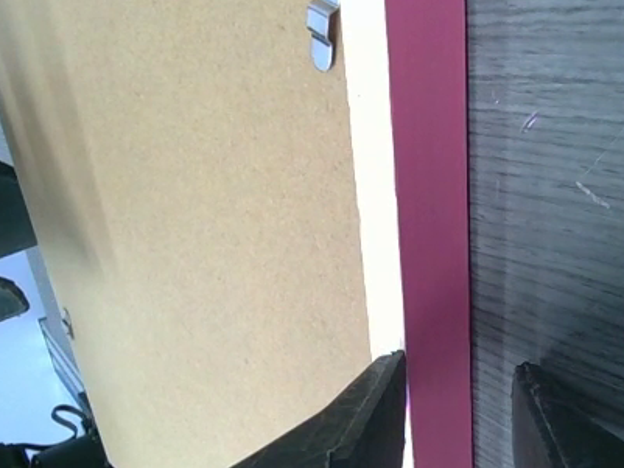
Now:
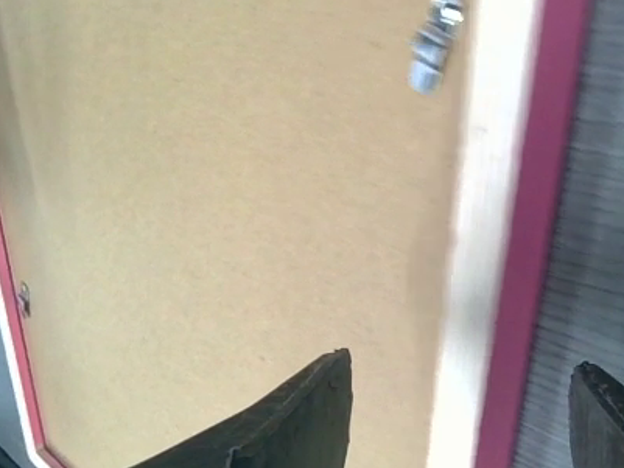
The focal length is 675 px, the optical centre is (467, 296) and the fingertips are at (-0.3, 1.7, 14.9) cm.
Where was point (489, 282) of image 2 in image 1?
[399, 264]
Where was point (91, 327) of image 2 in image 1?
[117, 344]
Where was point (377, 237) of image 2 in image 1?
[314, 227]
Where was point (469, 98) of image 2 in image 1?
[343, 68]
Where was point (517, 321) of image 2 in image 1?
[457, 303]
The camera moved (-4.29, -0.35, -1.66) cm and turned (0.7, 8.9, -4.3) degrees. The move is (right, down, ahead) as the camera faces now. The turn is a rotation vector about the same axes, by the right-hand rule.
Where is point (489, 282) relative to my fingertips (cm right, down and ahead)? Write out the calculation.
In image 1: (399, 264)
Lens distortion: small
Corrected for the turn = (399, 264) rotated by (-0.7, -8.9, 4.3) degrees = (293, 262)
Parallax in x = 293 - 489 = -196 px
Pixels from centre = 293 - 467 = -174 px
Depth = (focal length × move right - pixels from centre × move ahead) / parallax = (675 × (-4.29) - (-174) × (-1.66)) / (-196) = (-2895.75 - 288.84) / (-196) = -3184.59 / (-196) = 16.2 cm
Right of the camera = (x - centre x) × depth / focal length = (489 - 467) × 16.2 / 675 = 0.5 cm
Down from the camera = (y - centre y) × depth / focal length = (282 - 296) × 16.2 / 675 = -0.3 cm
Offset = (right, down, depth) - fingertips = (0.5, -0.3, 16.2) - (-0.3, 1.7, 14.9) = (0.8, -2.0, 1.3) cm
Between the fingers? no
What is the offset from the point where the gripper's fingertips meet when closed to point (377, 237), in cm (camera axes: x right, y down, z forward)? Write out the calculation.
In image 1: (314, 227)
Lens distortion: small
Corrected for the turn = (314, 227) rotated by (-0.7, -8.9, 4.3) degrees = (205, 216)
Parallax in x = 205 - 377 = -172 px
Pixels from centre = 205 - 467 = -262 px
Depth = (focal length × move right - pixels from centre × move ahead) / parallax = (675 × (-4.29) - (-262) × (-1.66)) / (-172) = (-2895.75 - 434.92) / (-172) = -3330.67 / (-172) = 19.4 cm
Right of the camera = (x - centre x) × depth / focal length = (377 - 467) × 19.4 / 675 = -2.6 cm
Down from the camera = (y - centre y) × depth / focal length = (237 - 296) × 19.4 / 675 = -1.7 cm
Offset = (right, down, depth) - fingertips = (-2.6, -1.7, 19.4) - (-0.3, 1.7, 14.9) = (-2.3, -3.4, 4.5) cm
Between the fingers? no
